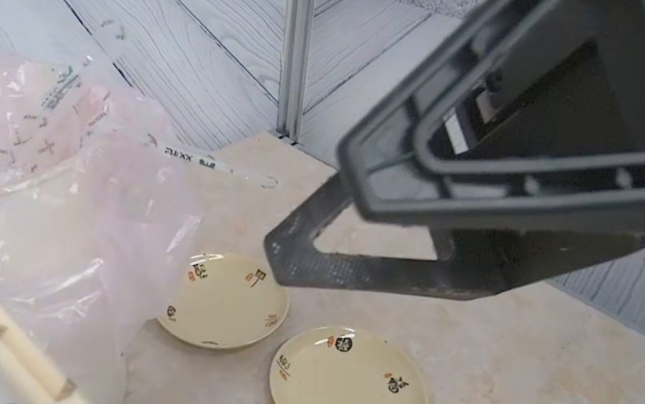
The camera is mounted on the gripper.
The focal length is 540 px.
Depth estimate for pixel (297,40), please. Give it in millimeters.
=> approximately 905 mm
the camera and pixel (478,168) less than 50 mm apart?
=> no
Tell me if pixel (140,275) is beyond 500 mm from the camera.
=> no
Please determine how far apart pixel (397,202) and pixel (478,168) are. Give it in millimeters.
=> approximately 16 mm
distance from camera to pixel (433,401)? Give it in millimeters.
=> approximately 517 mm
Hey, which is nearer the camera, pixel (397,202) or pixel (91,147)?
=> pixel (397,202)
